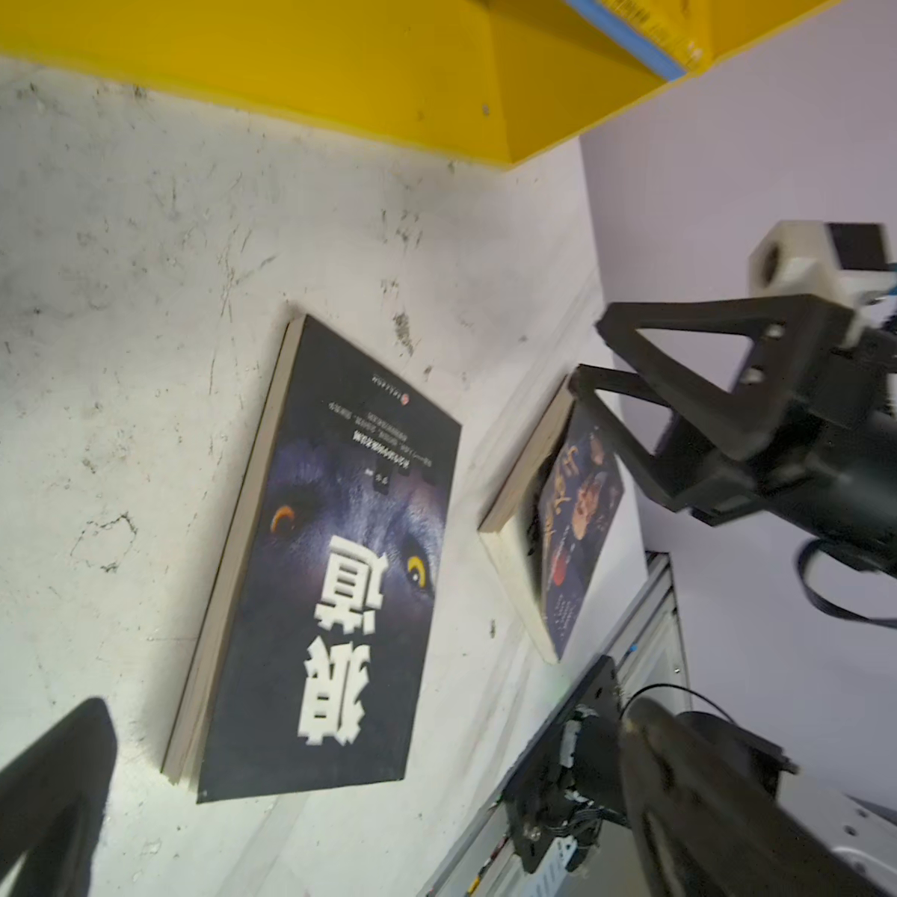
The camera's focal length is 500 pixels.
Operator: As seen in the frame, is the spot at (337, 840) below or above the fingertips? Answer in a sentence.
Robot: The spot at (337, 840) appears below the fingertips in the frame.
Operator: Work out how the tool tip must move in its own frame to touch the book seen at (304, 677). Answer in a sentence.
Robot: The fingertips will meet the book seen at (304, 677) after a gripper-frame move of 0.031 m left, 0.118 m down and 0.110 m forward.
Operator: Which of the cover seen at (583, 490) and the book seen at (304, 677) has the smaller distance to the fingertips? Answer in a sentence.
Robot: When the cover seen at (583, 490) and the book seen at (304, 677) are compared by distance to the fingertips, the closer is the book.
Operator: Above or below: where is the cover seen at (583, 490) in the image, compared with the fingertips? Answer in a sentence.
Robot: The cover seen at (583, 490) appears above the fingertips in the image.
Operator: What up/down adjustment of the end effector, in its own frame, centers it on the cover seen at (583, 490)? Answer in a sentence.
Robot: The up/down offset of the cover seen at (583, 490) from the tool axis, in the tool frame, is 0.159 m down.
